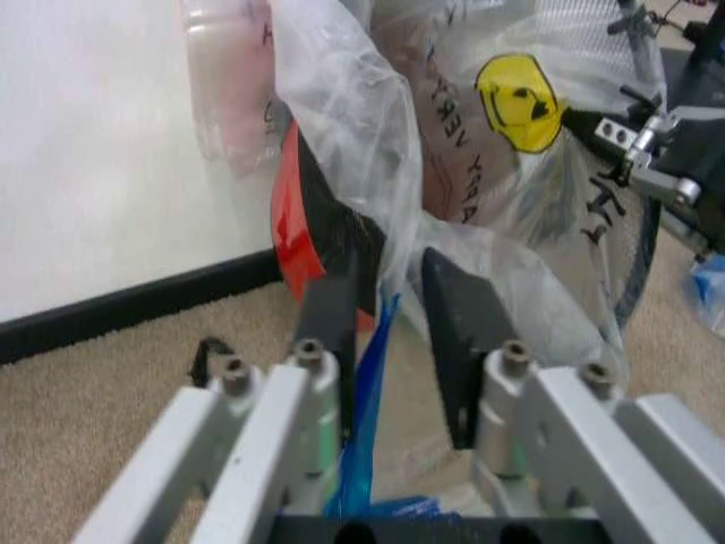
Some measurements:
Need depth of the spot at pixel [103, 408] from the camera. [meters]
Approximately 0.443 meters.
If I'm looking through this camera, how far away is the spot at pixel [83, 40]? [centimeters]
About 32.8 centimeters.
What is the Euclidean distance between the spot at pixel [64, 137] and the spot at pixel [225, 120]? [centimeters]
I'd say 16.3 centimeters.
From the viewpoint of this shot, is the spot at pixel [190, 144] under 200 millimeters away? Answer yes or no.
No
